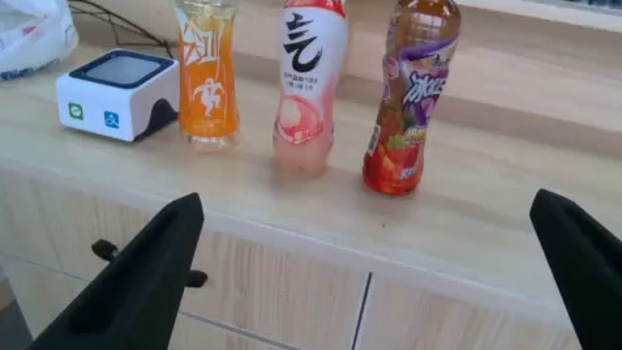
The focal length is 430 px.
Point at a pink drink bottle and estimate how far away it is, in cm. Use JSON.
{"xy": [312, 73], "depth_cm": 39.0}
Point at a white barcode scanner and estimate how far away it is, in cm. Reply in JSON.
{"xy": [116, 94], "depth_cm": 45.3}
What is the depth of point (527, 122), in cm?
67.4
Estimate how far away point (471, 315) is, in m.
0.376
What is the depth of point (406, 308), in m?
0.389
